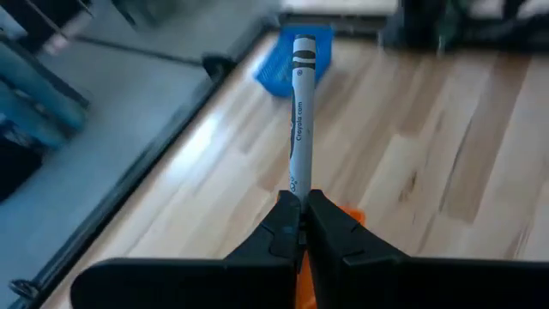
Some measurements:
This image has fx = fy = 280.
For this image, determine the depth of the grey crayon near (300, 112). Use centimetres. Depth: 9.8 centimetres.
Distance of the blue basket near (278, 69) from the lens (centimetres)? Close to 58.9 centimetres.
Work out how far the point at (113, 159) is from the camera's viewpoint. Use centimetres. About 209.9 centimetres from the camera.
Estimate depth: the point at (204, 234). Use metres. 0.454 metres from the camera.
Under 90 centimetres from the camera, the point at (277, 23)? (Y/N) Y
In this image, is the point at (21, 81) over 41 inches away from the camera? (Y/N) Y
